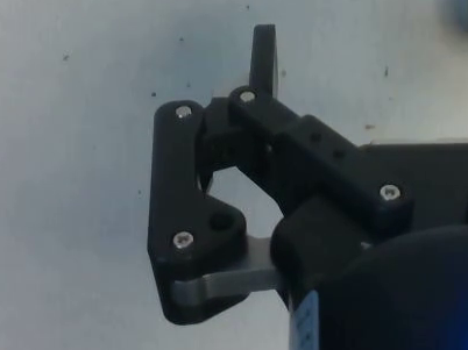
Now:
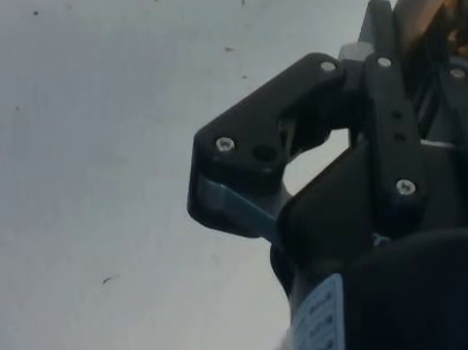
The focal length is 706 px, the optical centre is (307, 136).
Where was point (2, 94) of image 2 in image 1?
[124, 178]
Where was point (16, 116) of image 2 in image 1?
[139, 200]
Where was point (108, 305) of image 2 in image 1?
out of view
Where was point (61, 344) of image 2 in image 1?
out of view
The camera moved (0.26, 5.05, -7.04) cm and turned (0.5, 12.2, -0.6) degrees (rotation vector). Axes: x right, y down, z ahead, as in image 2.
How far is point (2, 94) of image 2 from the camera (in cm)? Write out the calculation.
Match in image 1: (124, 178)
Lens distortion: small
Without the rotation = (124, 178) rotated by (-0.5, -12.2, 0.6) degrees = (-49, 185)
Parallax in y = 185 − 94 = 91 px
Pixels from centre = 185 − 136 = 49 px
Depth = (focal length × move down − pixels from centre × move ahead) ÷ parallax = (706 × 5.05 − 49 × (-7.04)) ÷ 91 = (3565.3 − (-344.96)) ÷ 91 = 3910.26 ÷ 91 = 43.0 cm
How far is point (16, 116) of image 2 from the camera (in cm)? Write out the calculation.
Match in image 1: (139, 200)
Lens distortion: small
Without the rotation = (139, 200) rotated by (-0.5, -12.2, 0.6) degrees = (-32, 209)
Parallax in y = 209 − 116 = 93 px
Pixels from centre = 209 − 136 = 73 px
Depth = (focal length × move down − pixels from centre × move ahead) ÷ parallax = (706 × 5.05 − 73 × (-7.04)) ÷ 93 = (3565.3 − (-513.92)) ÷ 93 = 4079.22 ÷ 93 = 43.9 cm
